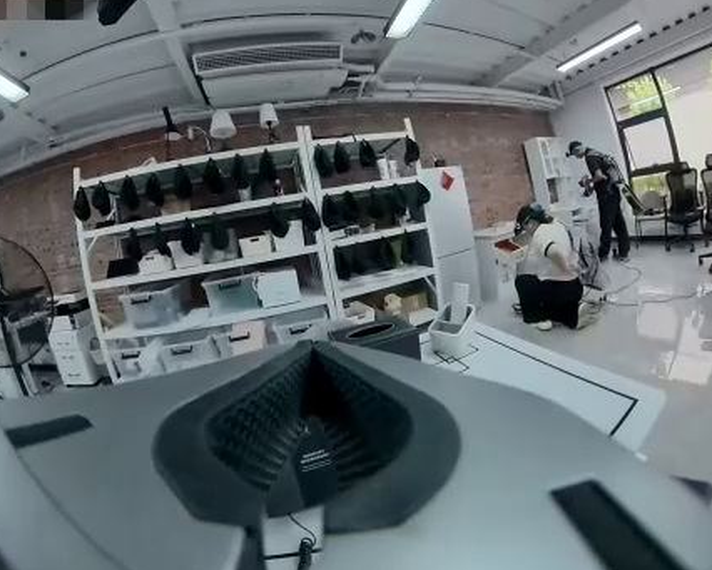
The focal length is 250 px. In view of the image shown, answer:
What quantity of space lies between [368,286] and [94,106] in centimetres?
373.5

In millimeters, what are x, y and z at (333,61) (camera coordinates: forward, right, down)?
(1753, -141, -2063)

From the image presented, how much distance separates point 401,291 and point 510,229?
1.858 metres

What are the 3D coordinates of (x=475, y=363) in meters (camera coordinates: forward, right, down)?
(0.702, 0.333, 0.227)

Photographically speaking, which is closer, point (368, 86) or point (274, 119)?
point (274, 119)

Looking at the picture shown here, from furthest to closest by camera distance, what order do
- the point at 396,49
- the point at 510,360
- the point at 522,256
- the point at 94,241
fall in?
the point at 522,256, the point at 396,49, the point at 94,241, the point at 510,360

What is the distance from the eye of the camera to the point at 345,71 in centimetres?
194.7

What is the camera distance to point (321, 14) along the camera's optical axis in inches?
54.34

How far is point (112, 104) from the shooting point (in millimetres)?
1574

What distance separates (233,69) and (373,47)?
158.0cm

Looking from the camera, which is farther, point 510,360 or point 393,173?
point 393,173

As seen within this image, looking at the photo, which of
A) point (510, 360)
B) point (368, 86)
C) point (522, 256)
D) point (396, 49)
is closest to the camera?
point (510, 360)

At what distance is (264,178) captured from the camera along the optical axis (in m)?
1.836

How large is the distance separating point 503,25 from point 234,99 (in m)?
3.244

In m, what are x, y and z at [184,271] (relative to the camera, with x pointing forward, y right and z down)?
(1.784, -1.390, -0.053)

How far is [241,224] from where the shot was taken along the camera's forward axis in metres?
2.383

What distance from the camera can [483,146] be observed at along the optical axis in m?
3.466

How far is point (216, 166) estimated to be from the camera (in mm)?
1660

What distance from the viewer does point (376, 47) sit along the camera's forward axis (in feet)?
6.583

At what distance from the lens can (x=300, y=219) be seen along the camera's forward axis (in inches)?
79.07

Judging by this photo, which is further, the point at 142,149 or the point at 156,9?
the point at 142,149

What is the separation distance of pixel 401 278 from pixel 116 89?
3.656m

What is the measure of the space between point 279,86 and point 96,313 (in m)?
2.898
